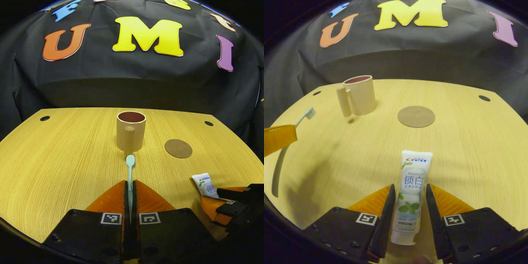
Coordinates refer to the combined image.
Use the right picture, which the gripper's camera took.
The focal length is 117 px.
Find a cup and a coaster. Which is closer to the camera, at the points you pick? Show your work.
Cup: at (359, 95), depth ~ 23.2 cm
Coaster: at (416, 116), depth ~ 27.7 cm
Depths: 23.2 < 27.7
Answer: cup
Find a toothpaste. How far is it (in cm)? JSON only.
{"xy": [413, 187], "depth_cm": 13.4}
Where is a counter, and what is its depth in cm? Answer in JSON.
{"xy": [490, 154], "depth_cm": 19.9}
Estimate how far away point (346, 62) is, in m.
0.421
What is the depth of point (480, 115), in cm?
29.7
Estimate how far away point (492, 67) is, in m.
0.359
